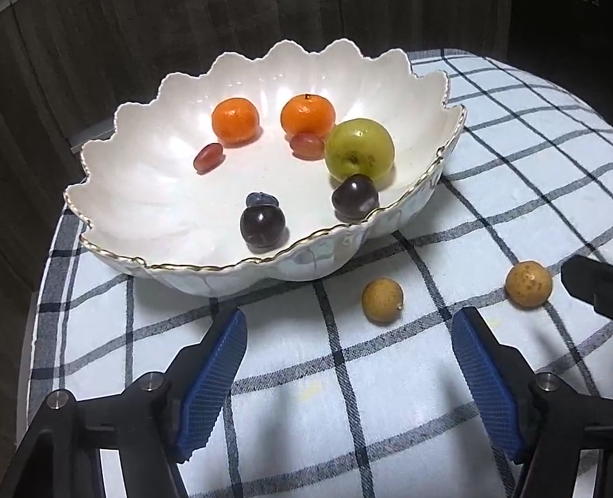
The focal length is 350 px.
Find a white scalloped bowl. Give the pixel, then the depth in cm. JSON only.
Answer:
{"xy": [134, 197], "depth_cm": 25.3}

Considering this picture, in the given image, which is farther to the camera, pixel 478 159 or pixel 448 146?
pixel 478 159

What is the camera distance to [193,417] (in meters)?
0.08

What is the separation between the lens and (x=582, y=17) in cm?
38.9

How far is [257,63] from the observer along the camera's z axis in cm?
32.4

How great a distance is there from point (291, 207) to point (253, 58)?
47.2 centimetres

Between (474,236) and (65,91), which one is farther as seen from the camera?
(65,91)

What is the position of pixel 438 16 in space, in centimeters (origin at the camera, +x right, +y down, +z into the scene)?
(26.8, -49.0, 58.7)

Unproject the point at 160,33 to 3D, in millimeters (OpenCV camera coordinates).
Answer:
(-269, -365, 493)

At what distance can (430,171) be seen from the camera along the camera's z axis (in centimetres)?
14.7

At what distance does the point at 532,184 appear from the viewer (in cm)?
22.7

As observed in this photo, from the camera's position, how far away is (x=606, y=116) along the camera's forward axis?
45.2cm

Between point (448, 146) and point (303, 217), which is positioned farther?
point (303, 217)

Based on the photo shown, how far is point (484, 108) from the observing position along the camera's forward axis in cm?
30.6

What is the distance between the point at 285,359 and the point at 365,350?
0.136 feet

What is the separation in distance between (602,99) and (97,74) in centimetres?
94.7

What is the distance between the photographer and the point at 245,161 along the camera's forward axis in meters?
0.29

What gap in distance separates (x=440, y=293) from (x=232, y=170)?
0.19m

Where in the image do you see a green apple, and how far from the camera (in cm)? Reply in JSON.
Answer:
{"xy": [359, 150], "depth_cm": 21.7}
